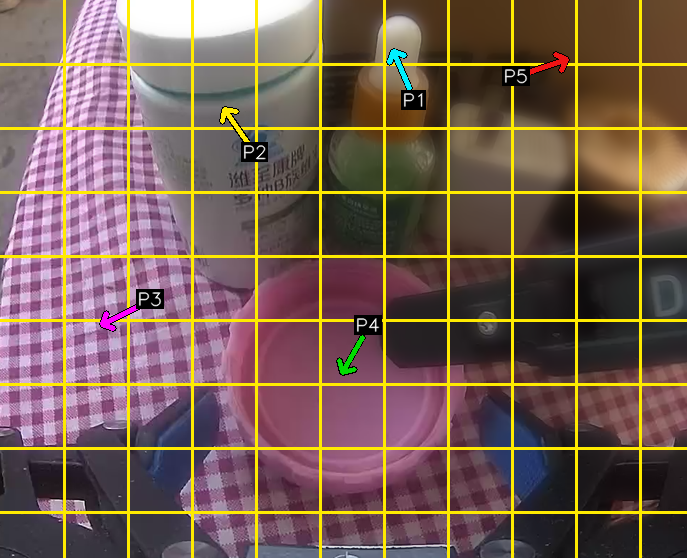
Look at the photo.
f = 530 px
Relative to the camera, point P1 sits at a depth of 118 millimeters.
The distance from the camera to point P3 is 173 millimeters.
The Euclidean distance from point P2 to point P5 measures 138 millimeters.
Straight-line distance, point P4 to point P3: 87 millimeters.
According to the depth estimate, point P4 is 149 millimeters from the camera.
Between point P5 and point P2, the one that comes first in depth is point P2.
